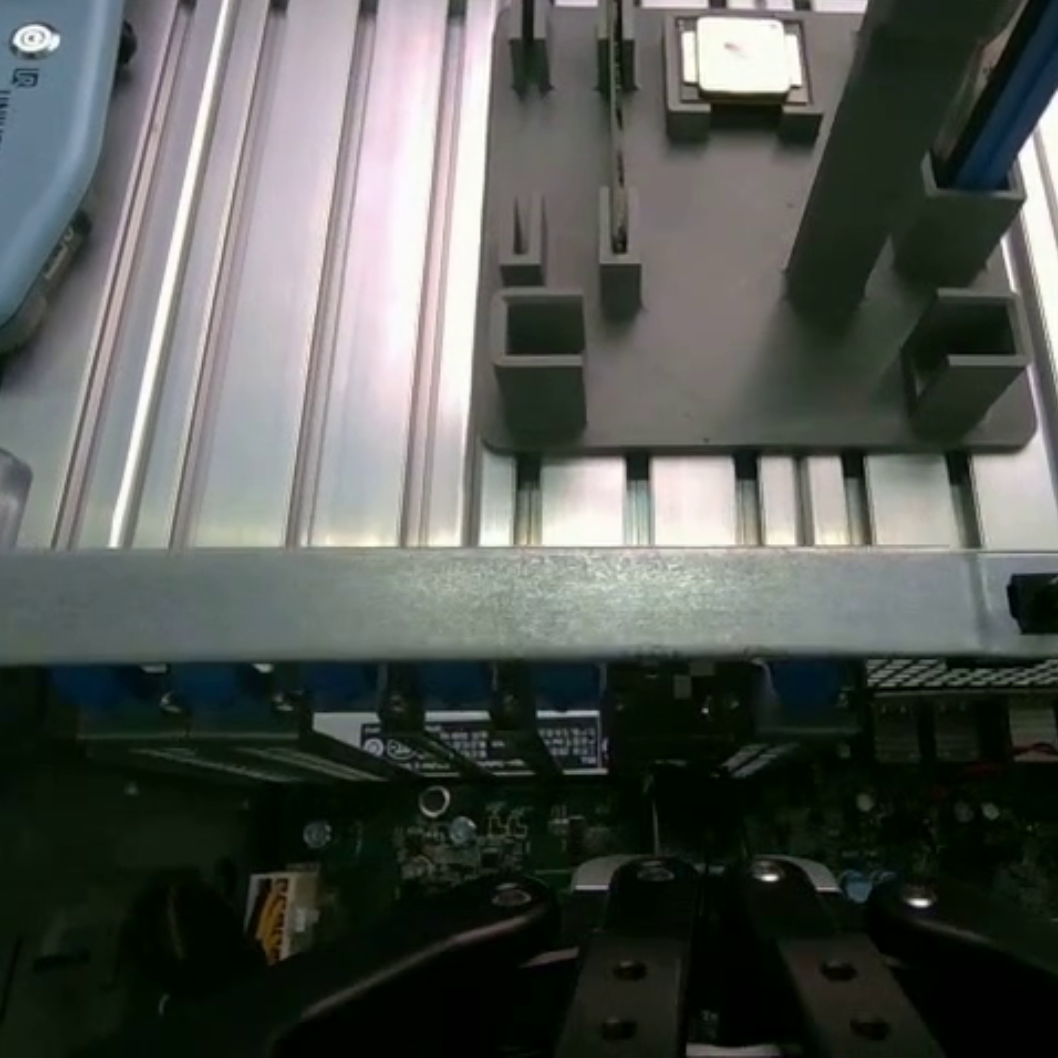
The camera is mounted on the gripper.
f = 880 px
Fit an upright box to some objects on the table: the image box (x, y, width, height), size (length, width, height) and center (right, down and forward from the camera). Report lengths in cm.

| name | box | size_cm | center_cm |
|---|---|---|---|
| gray plastic part | [489, 288, 98, 148] | [3.6, 3.0, 4.7] | [0.5, -5.3, 30.7] |
| gray plastic part | [903, 288, 128, 152] | [3.7, 3.3, 4.6] | [15.2, -5.5, 29.5] |
| gray plastic part | [598, 186, 44, 133] | [3.2, 1.5, 3.3] | [3.5, -10.0, 32.9] |

